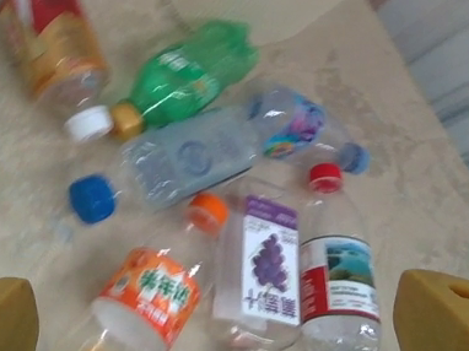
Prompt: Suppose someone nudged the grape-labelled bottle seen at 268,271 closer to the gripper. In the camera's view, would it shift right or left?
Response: Left.

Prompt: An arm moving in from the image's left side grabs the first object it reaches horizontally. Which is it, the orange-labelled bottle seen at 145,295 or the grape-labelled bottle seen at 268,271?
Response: The orange-labelled bottle.

